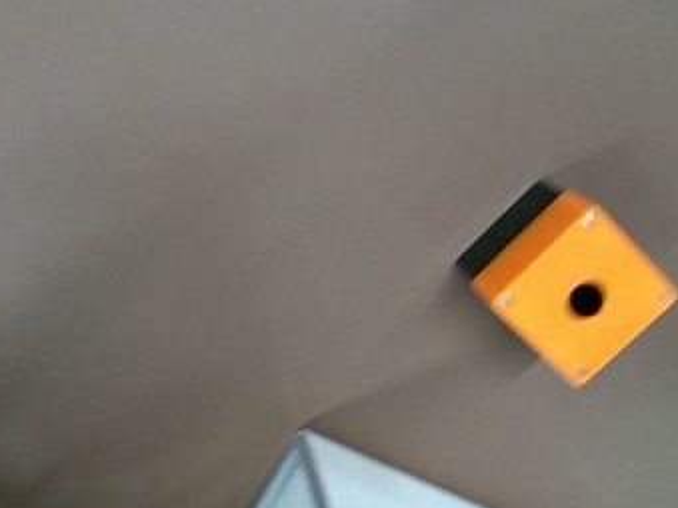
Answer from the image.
(1) Grasp planning: width of the box, in cm? Answer in JSON.
Solution: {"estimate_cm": 9.9}
(2) I want to know how far the box is from the camera. Answer in cm. Answer in JSON.
Solution: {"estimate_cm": 40.5}
